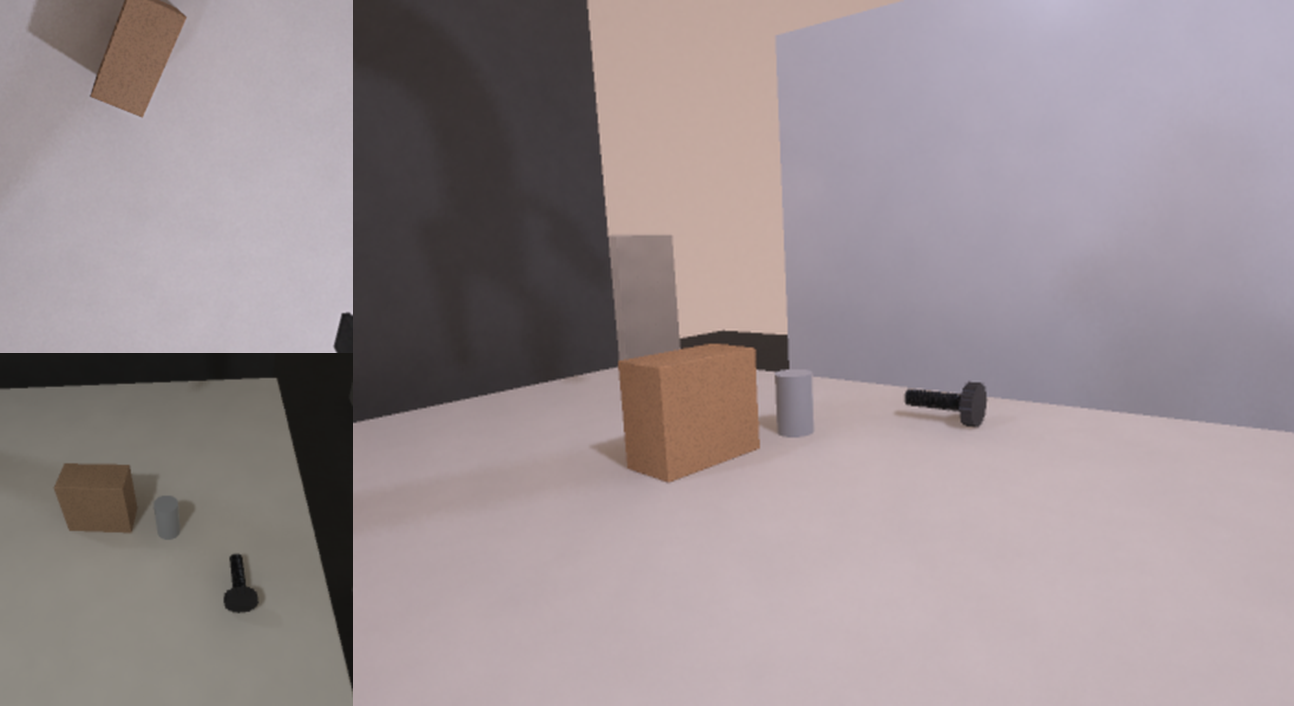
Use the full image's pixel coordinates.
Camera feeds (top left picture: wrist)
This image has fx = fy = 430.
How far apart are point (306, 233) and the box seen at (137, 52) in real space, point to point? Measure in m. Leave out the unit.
0.321
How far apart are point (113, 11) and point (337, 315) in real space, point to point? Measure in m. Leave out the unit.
0.489
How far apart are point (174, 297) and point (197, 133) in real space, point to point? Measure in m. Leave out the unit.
0.229
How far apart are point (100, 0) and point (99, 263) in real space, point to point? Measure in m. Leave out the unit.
0.306
